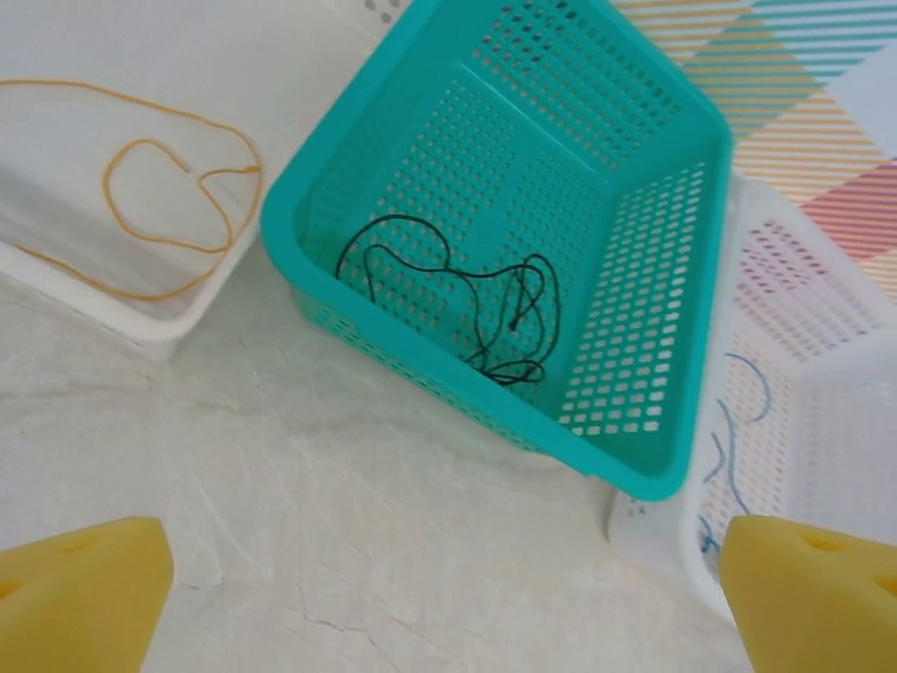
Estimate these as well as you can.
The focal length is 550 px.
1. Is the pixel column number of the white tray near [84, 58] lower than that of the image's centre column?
yes
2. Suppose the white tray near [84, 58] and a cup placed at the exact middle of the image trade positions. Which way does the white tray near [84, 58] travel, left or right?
right
